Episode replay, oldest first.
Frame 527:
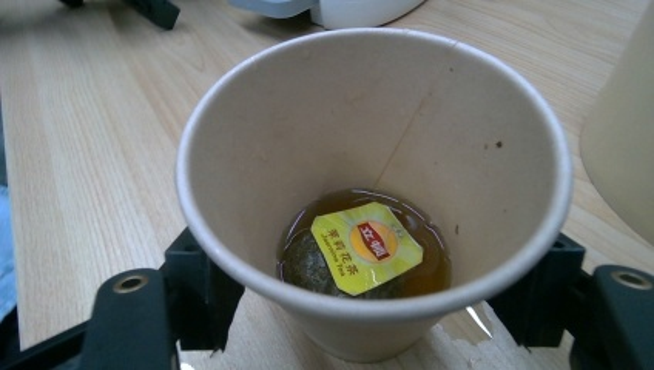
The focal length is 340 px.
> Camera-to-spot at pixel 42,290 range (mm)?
136
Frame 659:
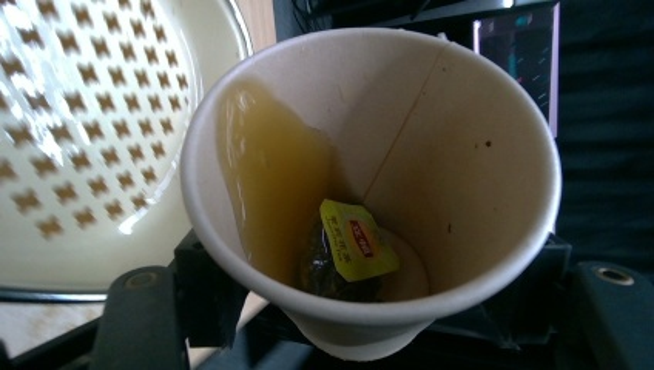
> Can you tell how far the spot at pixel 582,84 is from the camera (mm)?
1244
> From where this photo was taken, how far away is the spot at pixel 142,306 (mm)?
59
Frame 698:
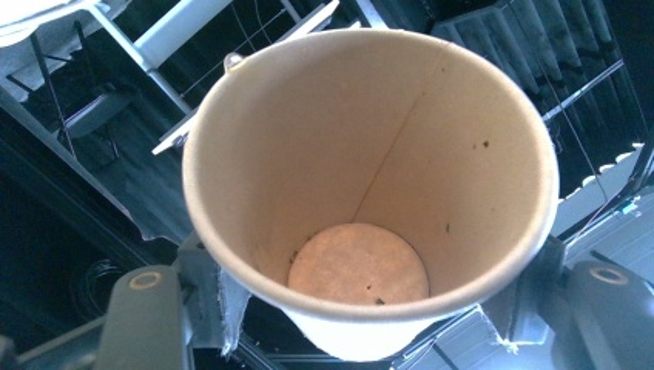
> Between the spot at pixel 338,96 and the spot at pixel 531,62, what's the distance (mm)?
2068
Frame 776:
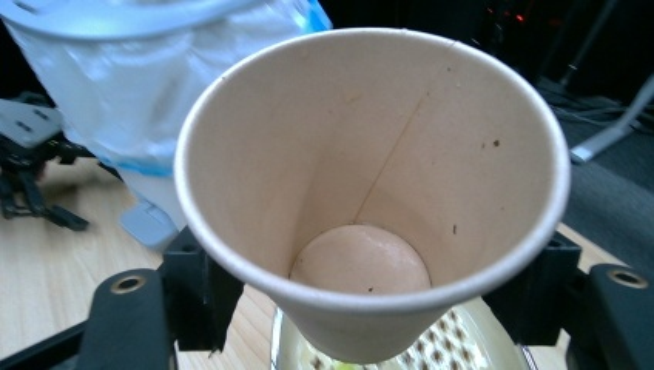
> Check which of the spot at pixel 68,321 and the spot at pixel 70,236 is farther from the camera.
spot at pixel 70,236
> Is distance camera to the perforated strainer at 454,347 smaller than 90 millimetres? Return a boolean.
false
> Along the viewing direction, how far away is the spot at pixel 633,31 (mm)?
1519
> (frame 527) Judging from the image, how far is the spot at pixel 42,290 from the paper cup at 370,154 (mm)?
144
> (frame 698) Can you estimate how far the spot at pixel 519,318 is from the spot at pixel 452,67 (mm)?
60
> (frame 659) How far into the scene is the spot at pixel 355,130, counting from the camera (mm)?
108
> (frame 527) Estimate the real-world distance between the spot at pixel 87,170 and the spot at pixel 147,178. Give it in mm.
38
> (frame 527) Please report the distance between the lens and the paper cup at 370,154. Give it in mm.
112
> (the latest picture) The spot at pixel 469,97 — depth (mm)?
79
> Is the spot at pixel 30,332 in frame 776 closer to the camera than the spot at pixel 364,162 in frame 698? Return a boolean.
false
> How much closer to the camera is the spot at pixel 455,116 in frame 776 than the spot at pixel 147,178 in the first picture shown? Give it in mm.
87
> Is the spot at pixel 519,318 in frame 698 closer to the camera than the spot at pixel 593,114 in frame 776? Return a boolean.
true
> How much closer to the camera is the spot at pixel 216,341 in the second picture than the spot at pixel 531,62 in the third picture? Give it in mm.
1670
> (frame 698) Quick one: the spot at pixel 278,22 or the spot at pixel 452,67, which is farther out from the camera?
spot at pixel 278,22
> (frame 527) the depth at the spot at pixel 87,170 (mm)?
180
